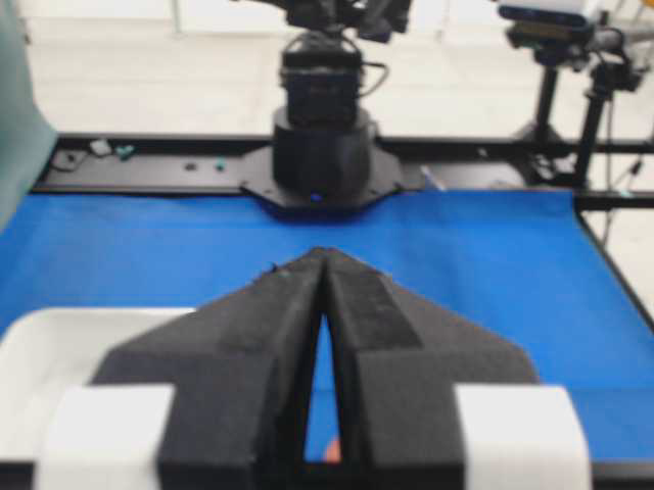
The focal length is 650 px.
Tell me the distance from the viewpoint to the point at (x=427, y=212).
Answer: About 76.7 cm.
Tell me how far into the scene the case seen at (x=41, y=348) sits, measured from the camera.
Answer: Its depth is about 52.8 cm.
Verify: the point at (x=406, y=301) has smaller depth from the camera than the point at (x=205, y=247). (yes/no)
Answer: Yes.
The point at (x=455, y=239) and the point at (x=226, y=326): which of them is farther from the lens?
Answer: It would be the point at (x=455, y=239).
How far is the point at (x=129, y=297) from me, looking through this camera?
Answer: Approximately 60.6 cm.
is the camera less than 56 cm away from the point at (x=422, y=247)
(yes/no)
Answer: No.
